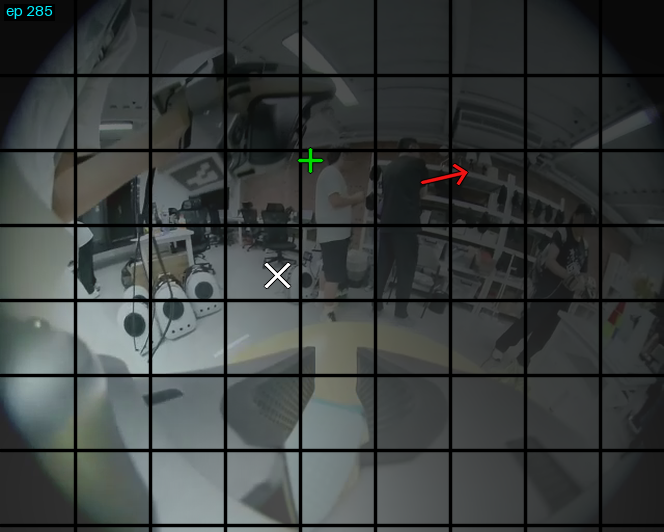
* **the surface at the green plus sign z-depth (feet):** 11
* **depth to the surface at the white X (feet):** 8
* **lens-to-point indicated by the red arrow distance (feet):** 5
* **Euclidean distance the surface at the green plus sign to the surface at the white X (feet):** 10
